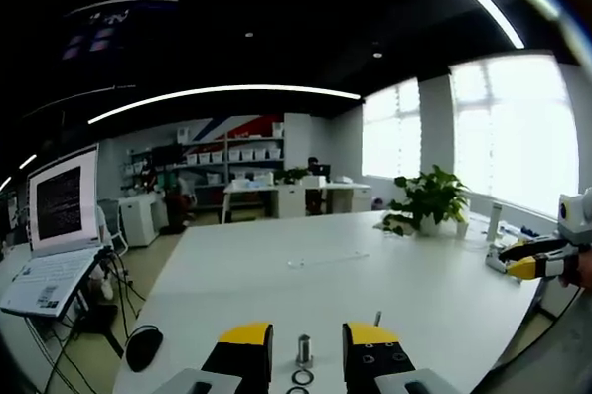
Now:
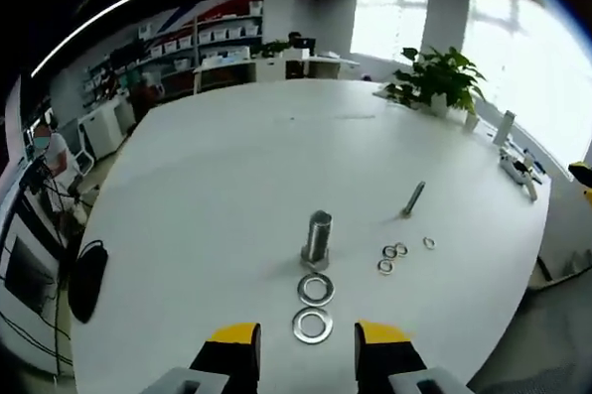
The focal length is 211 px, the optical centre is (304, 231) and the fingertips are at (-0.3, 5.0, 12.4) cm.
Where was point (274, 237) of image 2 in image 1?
[280, 349]
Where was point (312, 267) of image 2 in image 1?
[301, 366]
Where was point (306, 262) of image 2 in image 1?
[298, 363]
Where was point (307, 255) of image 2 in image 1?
[299, 359]
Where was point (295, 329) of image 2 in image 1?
out of view
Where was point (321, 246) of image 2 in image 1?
[305, 354]
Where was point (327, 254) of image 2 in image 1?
[311, 359]
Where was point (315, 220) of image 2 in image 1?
[301, 339]
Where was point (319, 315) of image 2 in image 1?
[303, 392]
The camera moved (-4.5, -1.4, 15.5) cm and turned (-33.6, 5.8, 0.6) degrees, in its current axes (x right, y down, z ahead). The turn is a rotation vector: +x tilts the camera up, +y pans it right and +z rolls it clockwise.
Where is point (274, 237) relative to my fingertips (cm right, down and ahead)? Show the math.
Match in image 1: (280, 349)
Lens distortion: too large to triangulate
Estimated depth: about 24.0 cm
Right of the camera = (x - centre x) * depth / focal length = (274 - 304) * 24.0 / 211 = -3.4 cm
Down from the camera = (y - centre y) * depth / focal length = (237 - 231) * 24.0 / 211 = 0.7 cm
From the fingertips = (right, down, depth) - fingertips = (-3.4, 0.7, 24.0) - (-0.3, 5.0, 12.4) = (-3.1, -4.3, 11.6) cm
Is that point where the fingertips would close? no
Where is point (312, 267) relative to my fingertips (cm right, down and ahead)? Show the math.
Match in image 1: (301, 366)
Lens distortion: too large to triangulate
Estimated depth: about 21.3 cm
Right of the camera = (x - centre x) * depth / focal length = (312 - 304) * 21.3 / 211 = 0.8 cm
Down from the camera = (y - centre y) * depth / focal length = (267 - 231) * 21.3 / 211 = 3.6 cm
From the fingertips = (right, down, depth) - fingertips = (0.8, 3.6, 21.3) - (-0.3, 5.0, 12.4) = (1.1, -1.4, 8.9) cm
Is that point where the fingertips would close? no
